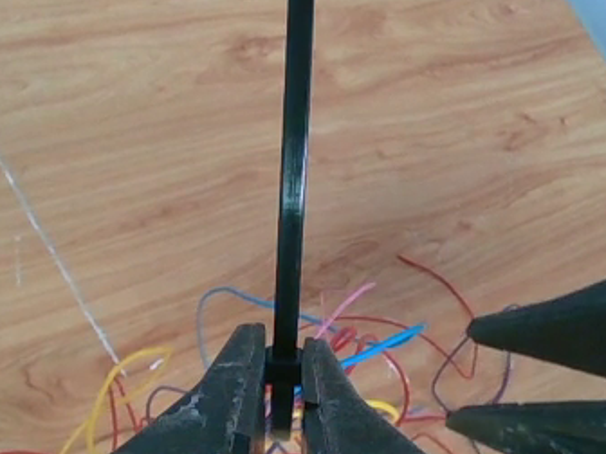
**Question:** If you measured straight from the spot at pixel (440, 139) to the spot at pixel (65, 128) with a ruler, what would you get? (Unit: cm)
**Answer:** About 28.8 cm.

**Question:** how far apart the spot at pixel (130, 42) and the spot at pixel (403, 211)
(Unit: cm)
**Answer:** About 23.0 cm.

**Question:** Depth check: which is nearer the camera, the spot at pixel (547, 136) or the spot at pixel (65, 128)?
**Answer:** The spot at pixel (65, 128).

**Question:** Estimate the real-world distance between the spot at pixel (547, 136) and the spot at pixel (424, 96). (Unit: cm)
**Answer:** About 12.1 cm.

**Question:** At what distance from the camera does the spot at pixel (440, 139) appear? (Unit: cm)
**Answer:** About 57.0 cm.

**Question:** Which of the two, the spot at pixel (130, 42) or the spot at pixel (424, 96), is further from the camera?
**Answer:** The spot at pixel (424, 96).

**Question:** Let me know the depth of the spot at pixel (403, 211). (Unit: cm)
**Answer:** About 52.3 cm.

**Question:** At what distance from the camera does the spot at pixel (320, 67) appear? (Unit: cm)
**Answer:** About 55.6 cm.

